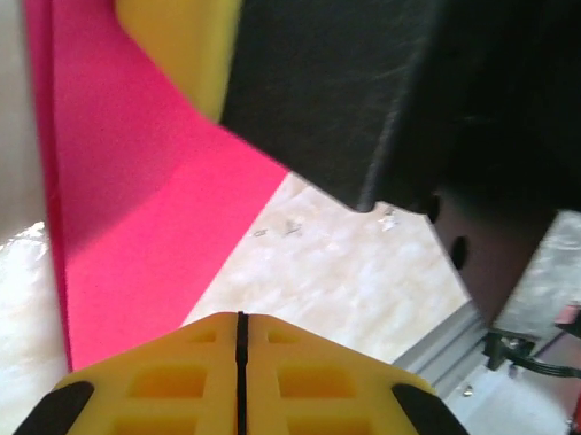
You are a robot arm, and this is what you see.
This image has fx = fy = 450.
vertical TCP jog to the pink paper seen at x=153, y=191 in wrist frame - Up: 0.5 inches.
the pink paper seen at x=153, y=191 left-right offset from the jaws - Left: 1.0 inches.
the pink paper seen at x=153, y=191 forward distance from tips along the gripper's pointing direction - 1.6 inches.
